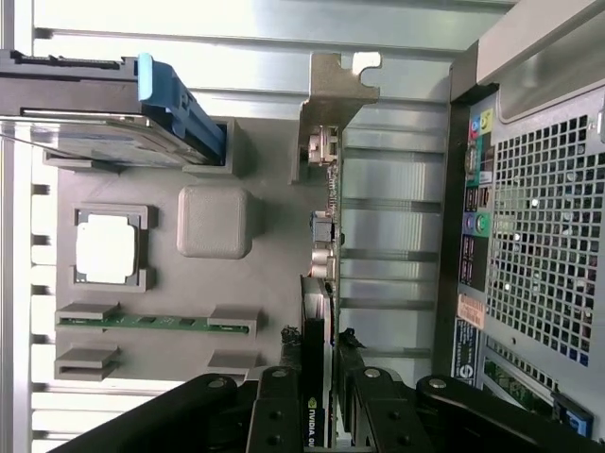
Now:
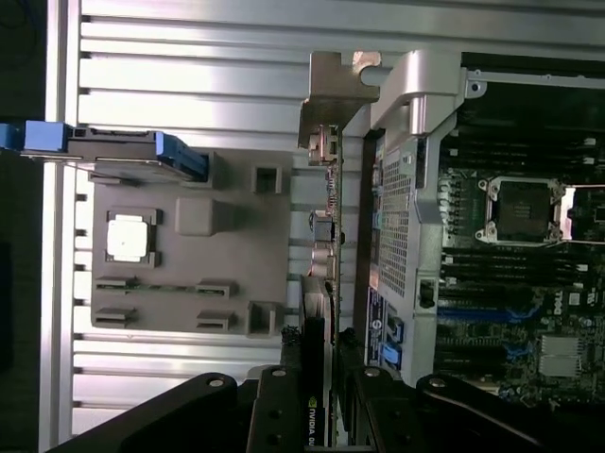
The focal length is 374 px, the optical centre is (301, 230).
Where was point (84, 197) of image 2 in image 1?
[45, 189]
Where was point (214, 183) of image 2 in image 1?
[234, 168]
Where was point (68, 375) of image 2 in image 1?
[25, 441]
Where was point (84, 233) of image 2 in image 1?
[46, 240]
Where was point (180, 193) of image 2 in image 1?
[184, 183]
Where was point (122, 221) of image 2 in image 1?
[98, 224]
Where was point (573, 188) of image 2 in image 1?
out of view
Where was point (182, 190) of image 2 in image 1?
[188, 178]
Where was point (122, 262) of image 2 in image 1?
[99, 284]
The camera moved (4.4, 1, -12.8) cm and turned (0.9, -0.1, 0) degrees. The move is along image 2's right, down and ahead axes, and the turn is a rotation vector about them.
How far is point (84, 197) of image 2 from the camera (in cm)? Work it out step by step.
Match in image 1: (45, 189)
Lens distortion: small
Corrected for the turn = (45, 189) rotated by (-0.9, 0.1, 0) degrees = (46, 195)
Parallax in x = 46 - 84 = -38 px
Pixels from centre = 46 - 301 = -255 px
Depth = (focal length · move right - pixels from centre · move ahead) / parallax = (374 · 4.4 - (-255) · (-12.8)) / (-38) = (1645.6 - 3264) / (-38) = -1618.4 / (-38) = 42.6 cm
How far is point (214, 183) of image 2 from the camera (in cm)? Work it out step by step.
Match in image 1: (234, 168)
Lens distortion: small
Corrected for the turn = (234, 168) rotated by (-0.9, 0.1, 0) degrees = (235, 174)
Parallax in x = 235 - 214 = 21 px
Pixels from centre = 235 - 301 = -66 px
Depth = (focal length · move right - pixels from centre · move ahead) / parallax = (374 · 4.4 - (-66) · (-12.8)) / 21 = (1645.6 - 844.8) / 21 = 800.8 / 21 = 38.1 cm
